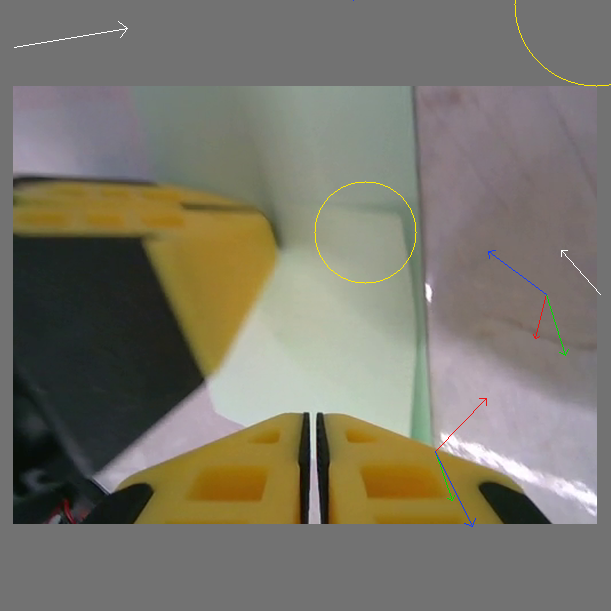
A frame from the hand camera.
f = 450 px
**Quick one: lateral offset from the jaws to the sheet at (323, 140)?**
right: 0.1 inches

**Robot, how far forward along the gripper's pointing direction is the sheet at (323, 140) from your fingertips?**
1.5 inches

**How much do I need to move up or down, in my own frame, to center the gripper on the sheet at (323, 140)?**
up: 2.1 inches

